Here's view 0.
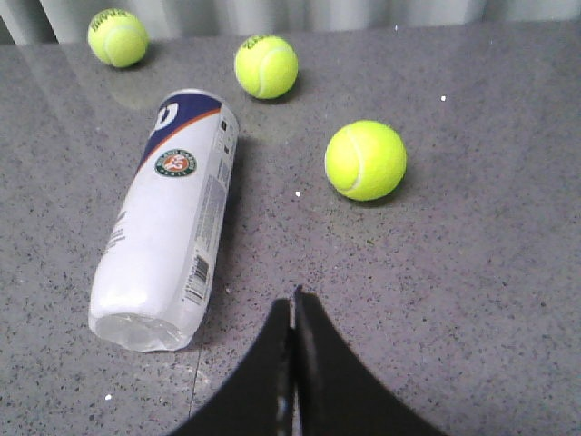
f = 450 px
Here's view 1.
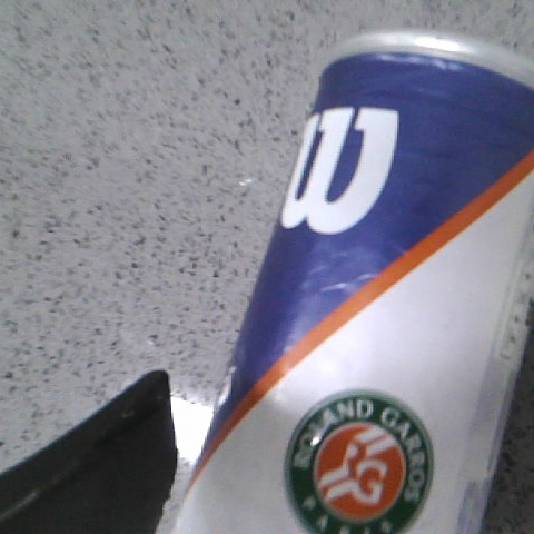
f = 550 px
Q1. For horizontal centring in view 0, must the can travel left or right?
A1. right

